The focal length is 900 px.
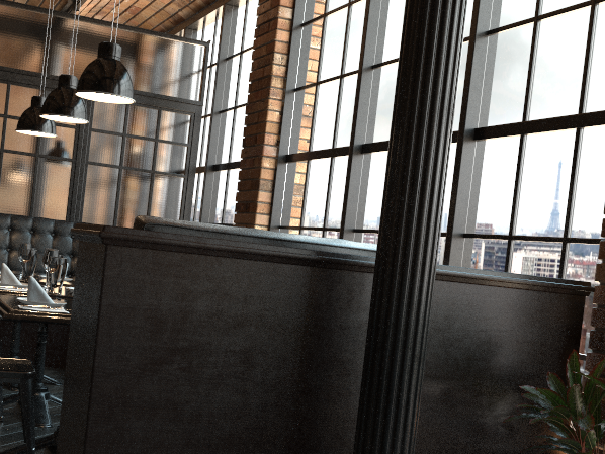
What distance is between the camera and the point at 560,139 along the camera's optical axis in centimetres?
422

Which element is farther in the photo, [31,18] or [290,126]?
[31,18]

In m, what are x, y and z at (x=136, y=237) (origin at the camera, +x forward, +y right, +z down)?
(2.79, -0.52, 0.03)

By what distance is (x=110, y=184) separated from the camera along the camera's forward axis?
8.32 meters

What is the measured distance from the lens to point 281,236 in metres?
3.22

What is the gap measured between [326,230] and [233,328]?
335 centimetres

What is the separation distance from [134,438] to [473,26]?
3.01 m

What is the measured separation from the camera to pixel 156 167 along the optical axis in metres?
8.51

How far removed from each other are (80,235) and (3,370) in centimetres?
129

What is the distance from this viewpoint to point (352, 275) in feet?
10.3

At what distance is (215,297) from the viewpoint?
9.61 feet

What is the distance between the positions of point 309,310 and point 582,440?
108cm

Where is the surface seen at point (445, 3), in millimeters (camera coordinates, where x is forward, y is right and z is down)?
(2901, 452, -706)

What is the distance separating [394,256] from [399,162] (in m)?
0.30

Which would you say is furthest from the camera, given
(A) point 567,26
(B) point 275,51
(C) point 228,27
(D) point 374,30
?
(C) point 228,27

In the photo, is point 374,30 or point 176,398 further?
point 374,30

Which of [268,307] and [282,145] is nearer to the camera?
[268,307]

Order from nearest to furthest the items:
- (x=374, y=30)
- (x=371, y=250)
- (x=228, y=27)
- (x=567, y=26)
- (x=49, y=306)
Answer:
(x=371, y=250)
(x=49, y=306)
(x=567, y=26)
(x=374, y=30)
(x=228, y=27)

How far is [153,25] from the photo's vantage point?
34.4 ft

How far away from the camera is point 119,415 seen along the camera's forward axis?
280 cm

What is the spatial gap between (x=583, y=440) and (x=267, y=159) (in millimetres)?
4234

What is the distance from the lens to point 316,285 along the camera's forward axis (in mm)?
3083

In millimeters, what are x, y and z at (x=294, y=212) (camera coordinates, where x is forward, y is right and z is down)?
(6808, -59, -105)
